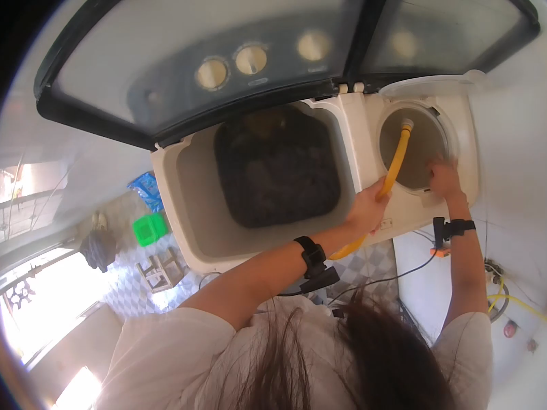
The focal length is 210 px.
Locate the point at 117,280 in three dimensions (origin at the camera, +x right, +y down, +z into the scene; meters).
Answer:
(-1.549, 0.687, 1.516)

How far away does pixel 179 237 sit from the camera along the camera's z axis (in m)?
0.487

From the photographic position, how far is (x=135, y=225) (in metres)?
1.247

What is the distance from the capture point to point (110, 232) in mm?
1385

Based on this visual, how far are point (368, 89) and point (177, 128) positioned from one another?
0.427 m

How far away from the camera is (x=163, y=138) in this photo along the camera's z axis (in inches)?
16.82

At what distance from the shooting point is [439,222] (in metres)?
0.361

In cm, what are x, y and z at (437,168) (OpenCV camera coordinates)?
(39.0, -9.3, 38.8)

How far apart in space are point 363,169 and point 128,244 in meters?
1.791

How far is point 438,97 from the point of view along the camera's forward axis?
37.1 centimetres

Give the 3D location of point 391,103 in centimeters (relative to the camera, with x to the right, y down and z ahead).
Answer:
(28.4, -26.0, 42.3)

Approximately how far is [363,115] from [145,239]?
147.4 centimetres

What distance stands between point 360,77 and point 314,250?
354mm

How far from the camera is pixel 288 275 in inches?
12.04

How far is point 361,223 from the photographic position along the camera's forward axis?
35.3cm

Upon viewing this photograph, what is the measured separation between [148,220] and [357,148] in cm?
134.9

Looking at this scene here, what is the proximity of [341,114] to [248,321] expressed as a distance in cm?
42.0

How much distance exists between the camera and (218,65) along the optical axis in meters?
0.331
